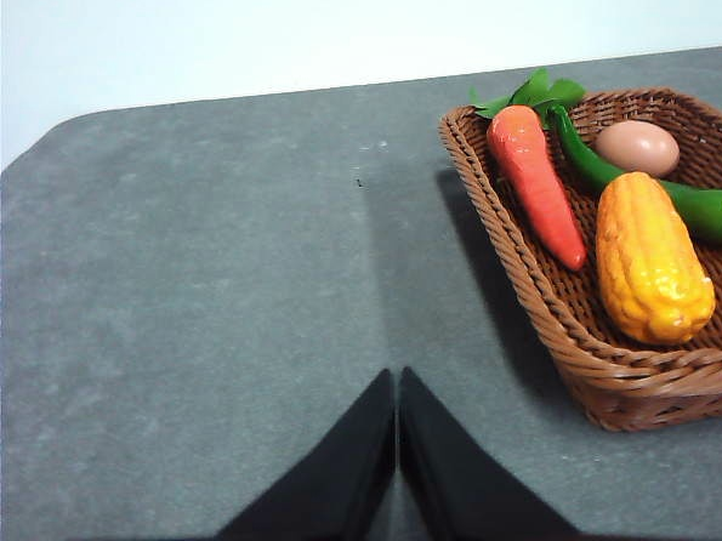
the corn @ (649, 257) side relative to gripper (left/right) = Right.
the basket @ (534, 286) side-to-side offset from the fingertips = Right 5.9 centimeters.
the carrot @ (536, 184) side relative to gripper (left/right) = Right.
the carrot @ (536, 184) depth along approach from the gripper tips = 24.7 centimeters.
